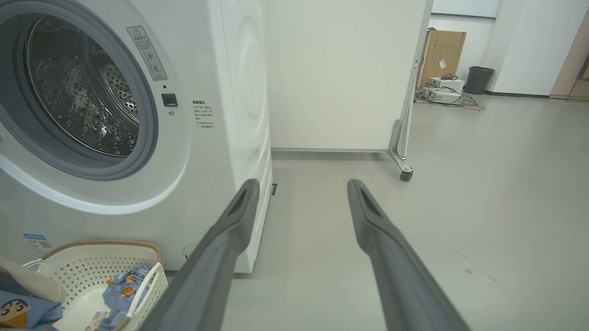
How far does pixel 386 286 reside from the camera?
2.65 inches

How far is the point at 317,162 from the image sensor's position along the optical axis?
1.148 metres

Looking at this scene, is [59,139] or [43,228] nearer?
[59,139]

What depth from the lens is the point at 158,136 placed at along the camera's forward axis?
40.8 cm

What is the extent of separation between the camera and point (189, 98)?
35.1cm

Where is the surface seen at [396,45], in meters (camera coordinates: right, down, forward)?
(0.409, -0.475, 0.886)

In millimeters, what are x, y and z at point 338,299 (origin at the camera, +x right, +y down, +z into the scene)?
(110, 333, 553)

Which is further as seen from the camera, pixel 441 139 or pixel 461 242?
pixel 441 139

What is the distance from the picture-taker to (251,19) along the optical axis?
48.2 cm

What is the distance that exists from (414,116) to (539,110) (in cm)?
127.7

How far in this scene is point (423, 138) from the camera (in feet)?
4.739

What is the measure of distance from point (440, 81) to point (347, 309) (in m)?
2.698

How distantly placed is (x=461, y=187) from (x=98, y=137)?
4.310ft

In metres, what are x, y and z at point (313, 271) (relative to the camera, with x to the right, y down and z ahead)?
(0.053, 0.294, 0.621)

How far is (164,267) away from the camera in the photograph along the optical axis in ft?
1.880

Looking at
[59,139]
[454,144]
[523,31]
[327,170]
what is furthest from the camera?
[523,31]

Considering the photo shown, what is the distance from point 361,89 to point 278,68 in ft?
1.203

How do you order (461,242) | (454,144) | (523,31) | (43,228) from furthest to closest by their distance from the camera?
(523,31) > (454,144) > (461,242) > (43,228)

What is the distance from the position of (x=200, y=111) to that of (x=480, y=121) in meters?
2.136

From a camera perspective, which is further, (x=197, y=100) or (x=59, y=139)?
(x=59, y=139)

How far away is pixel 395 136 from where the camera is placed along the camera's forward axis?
1100 millimetres

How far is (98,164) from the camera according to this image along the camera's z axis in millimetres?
467
